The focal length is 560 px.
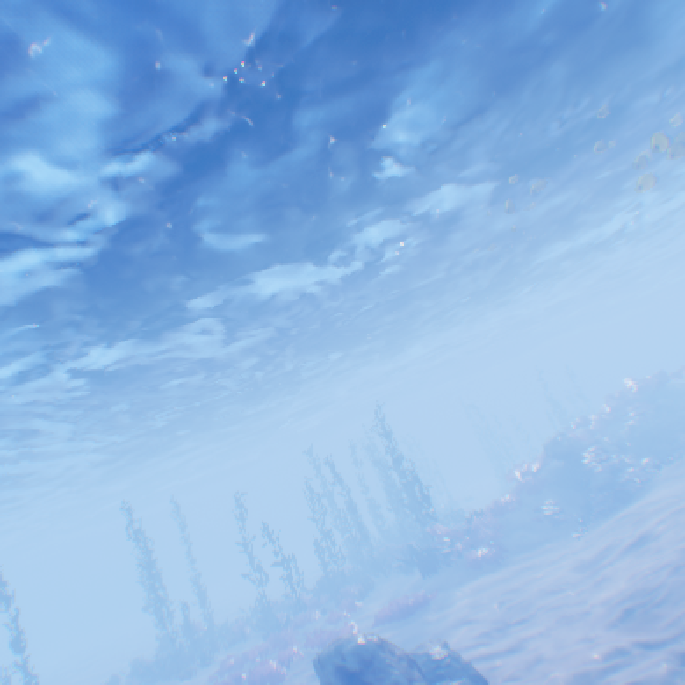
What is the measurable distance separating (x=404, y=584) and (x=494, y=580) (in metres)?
6.38

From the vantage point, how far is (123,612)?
77330mm

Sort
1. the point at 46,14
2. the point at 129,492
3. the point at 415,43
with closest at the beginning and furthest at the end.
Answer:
the point at 46,14 < the point at 415,43 < the point at 129,492

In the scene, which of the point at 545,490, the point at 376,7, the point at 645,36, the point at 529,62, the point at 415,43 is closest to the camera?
the point at 376,7

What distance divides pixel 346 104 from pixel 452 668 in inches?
513

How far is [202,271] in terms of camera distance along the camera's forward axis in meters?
16.8

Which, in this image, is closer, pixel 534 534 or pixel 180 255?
pixel 180 255

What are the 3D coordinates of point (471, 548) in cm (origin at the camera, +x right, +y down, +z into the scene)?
(541, 883, 2506)

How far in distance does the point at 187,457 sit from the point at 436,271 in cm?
3506

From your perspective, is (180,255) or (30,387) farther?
(30,387)

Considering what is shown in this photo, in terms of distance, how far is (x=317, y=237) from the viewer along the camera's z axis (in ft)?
58.7

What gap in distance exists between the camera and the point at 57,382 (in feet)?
67.2

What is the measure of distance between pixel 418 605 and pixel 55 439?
1940 centimetres

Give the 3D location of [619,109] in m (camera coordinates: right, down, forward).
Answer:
(8.52, -7.29, 18.18)

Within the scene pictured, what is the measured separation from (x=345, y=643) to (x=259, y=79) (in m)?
12.2

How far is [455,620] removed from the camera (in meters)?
18.9

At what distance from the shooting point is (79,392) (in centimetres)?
2267

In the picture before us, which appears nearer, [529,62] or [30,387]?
[529,62]

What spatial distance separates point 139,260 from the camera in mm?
14601

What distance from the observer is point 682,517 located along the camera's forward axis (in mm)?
17025

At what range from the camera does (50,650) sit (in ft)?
209

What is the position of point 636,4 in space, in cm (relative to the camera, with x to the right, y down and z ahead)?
(658, -767, 1315)

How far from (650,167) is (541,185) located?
7.84 meters
